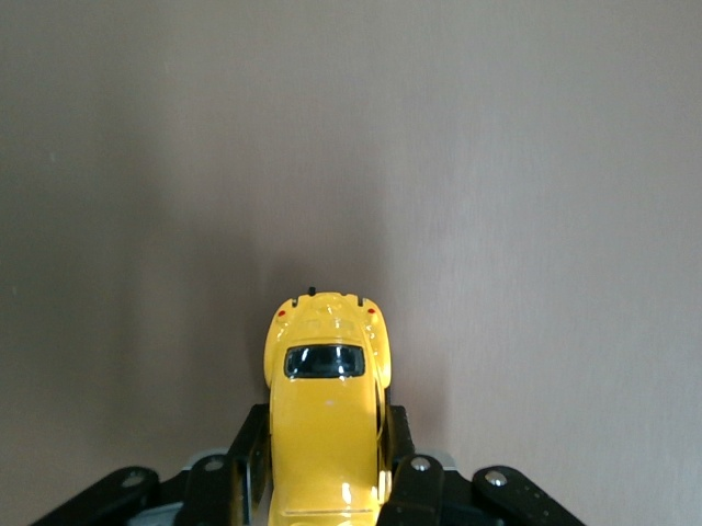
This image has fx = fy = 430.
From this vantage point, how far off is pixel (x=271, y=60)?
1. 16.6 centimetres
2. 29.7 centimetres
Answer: 1
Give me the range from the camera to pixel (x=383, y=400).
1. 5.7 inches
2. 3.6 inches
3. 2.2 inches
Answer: 1
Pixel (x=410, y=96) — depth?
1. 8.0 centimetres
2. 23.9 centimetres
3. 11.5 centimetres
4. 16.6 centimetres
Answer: 4
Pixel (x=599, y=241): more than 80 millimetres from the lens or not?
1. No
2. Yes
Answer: 2
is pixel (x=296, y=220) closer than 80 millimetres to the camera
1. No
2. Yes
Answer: 1
